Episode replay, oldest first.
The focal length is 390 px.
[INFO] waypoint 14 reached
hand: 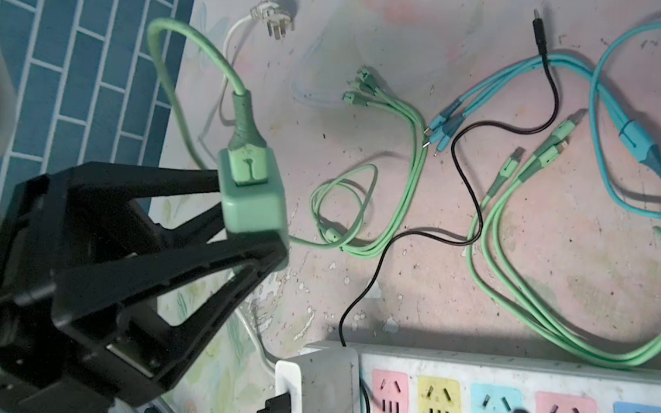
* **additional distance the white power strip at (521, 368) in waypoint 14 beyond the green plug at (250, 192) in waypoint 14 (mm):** 80
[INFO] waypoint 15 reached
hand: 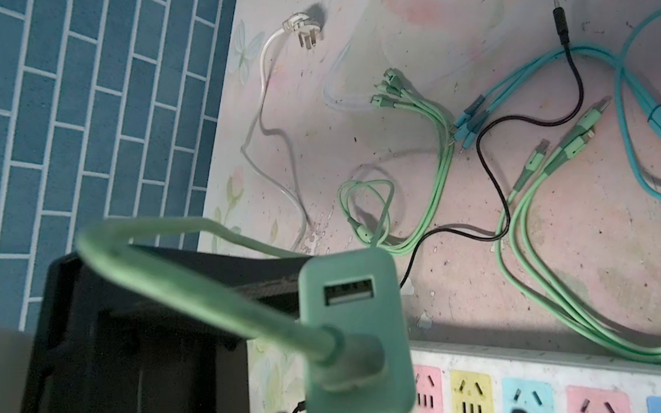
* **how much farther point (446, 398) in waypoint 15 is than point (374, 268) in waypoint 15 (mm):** 188
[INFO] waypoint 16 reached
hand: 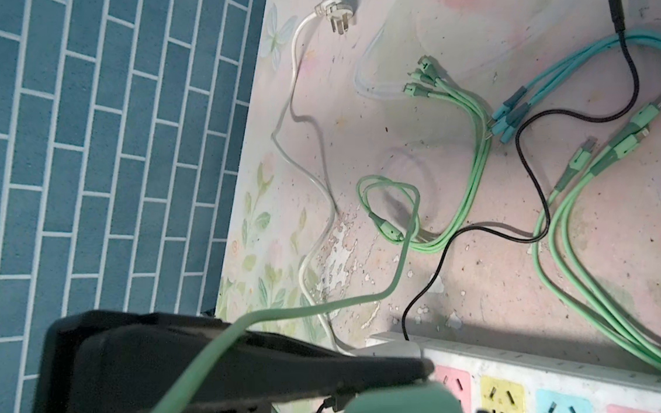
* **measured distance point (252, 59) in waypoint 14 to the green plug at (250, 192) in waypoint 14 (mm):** 435
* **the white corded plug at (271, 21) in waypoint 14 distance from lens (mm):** 495
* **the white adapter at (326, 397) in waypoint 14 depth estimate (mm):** 290
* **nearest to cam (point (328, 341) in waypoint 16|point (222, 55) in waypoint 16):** point (328, 341) in waypoint 16
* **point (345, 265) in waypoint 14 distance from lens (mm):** 382
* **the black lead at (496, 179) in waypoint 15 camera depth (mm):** 298
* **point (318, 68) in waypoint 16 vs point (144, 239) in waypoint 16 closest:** point (318, 68) in waypoint 16
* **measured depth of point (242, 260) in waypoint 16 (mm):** 687
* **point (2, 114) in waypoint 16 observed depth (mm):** 611
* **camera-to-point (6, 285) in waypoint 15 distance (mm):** 654
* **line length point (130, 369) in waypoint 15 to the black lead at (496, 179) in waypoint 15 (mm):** 268
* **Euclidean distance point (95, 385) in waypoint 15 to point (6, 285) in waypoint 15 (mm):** 687
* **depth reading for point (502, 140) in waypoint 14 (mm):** 286
